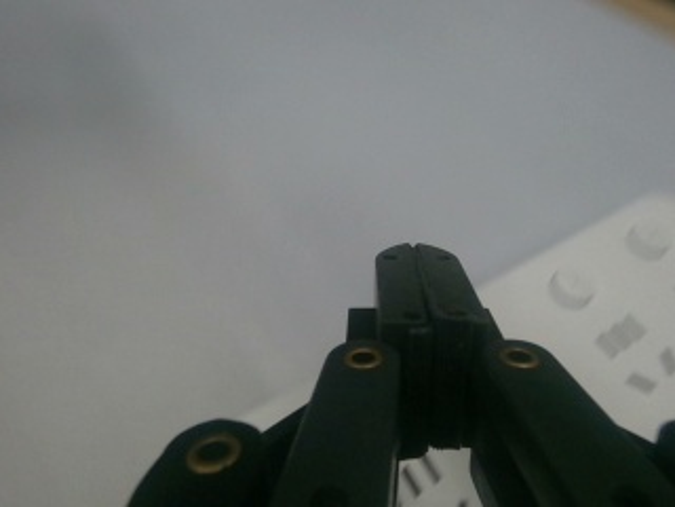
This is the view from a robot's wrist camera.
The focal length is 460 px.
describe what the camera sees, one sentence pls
A dark gripper with its jaws closed is over a pale surface, with a flat white object with round bumps and grey markings at the lower right and a bit of brown in the top right corner.

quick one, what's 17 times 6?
It's 102

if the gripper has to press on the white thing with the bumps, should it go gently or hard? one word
Gently

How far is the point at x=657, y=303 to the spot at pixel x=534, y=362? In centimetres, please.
11.5cm

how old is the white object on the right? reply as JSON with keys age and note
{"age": null, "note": "can't tell its age from a photo"}

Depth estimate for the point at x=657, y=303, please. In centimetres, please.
15.1cm

